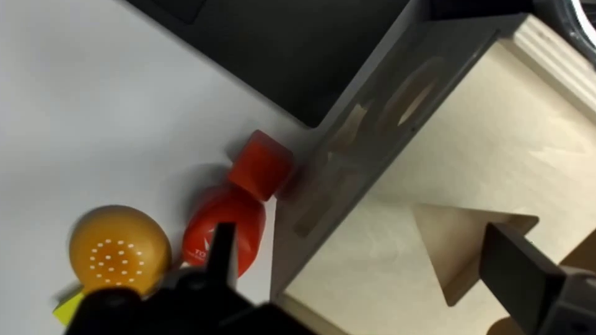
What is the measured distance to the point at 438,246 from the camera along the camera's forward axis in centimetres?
16.8

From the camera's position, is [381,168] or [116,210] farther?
[116,210]

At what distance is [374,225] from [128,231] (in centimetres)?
18.7

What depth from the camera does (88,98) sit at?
0.277 metres

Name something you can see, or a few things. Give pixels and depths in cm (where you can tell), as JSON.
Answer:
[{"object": "red tomato toy", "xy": [227, 216]}, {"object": "toy bun", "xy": [120, 249], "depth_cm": 28.8}]

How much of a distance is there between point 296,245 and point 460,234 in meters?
0.064

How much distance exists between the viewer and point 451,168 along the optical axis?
6.25 inches

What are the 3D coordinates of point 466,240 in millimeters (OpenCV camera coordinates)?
(61, 27, 168)

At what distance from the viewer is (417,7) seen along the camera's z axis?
261mm

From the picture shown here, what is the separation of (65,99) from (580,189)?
0.889 feet

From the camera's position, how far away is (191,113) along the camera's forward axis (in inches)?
11.05

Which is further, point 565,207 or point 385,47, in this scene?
point 385,47

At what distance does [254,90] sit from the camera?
0.277m

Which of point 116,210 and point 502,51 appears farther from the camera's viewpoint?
point 116,210

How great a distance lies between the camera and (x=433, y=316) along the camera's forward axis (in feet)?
0.574

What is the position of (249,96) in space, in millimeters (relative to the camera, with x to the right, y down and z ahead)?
(-30, -43, 278)

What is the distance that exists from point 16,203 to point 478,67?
29.3 cm

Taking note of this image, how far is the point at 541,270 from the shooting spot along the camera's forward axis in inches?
5.06
